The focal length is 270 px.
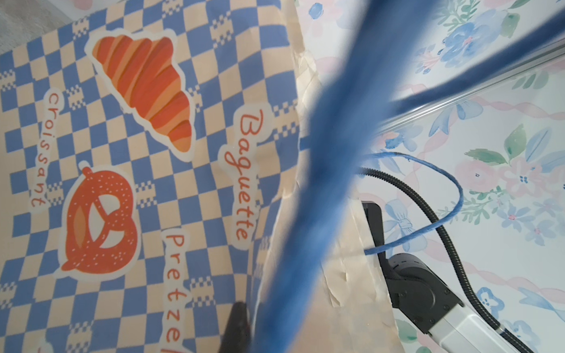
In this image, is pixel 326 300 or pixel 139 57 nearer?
pixel 139 57

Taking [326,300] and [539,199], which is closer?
[326,300]

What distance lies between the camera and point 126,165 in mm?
125

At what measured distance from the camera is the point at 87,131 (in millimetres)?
127

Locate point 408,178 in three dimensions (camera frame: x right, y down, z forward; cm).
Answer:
(36.8, 0.3, 85.4)

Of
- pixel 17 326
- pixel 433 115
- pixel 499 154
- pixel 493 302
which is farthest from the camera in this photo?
pixel 433 115

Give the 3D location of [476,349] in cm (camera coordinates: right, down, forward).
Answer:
(22.6, 18.8, 35.6)

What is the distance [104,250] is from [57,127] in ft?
0.221

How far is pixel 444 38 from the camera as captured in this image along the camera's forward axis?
26.58 inches

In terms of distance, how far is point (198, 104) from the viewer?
11.8cm

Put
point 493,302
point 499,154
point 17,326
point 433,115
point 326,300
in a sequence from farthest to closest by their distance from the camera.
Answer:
point 433,115
point 499,154
point 493,302
point 326,300
point 17,326

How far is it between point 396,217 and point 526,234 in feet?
0.923

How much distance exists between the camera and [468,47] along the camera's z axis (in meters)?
0.726

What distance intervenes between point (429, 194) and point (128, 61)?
861 millimetres

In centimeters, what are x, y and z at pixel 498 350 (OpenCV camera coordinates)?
(24.7, 18.6, 35.3)

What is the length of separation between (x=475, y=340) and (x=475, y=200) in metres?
0.531

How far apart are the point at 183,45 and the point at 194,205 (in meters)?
0.070

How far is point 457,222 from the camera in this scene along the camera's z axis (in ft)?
2.574

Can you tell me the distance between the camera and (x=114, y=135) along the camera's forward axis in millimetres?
126

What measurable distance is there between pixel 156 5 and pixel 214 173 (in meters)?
0.085

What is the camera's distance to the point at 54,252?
0.124 m

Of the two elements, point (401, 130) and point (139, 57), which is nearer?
point (139, 57)

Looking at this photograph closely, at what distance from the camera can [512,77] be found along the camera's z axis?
83.9 cm
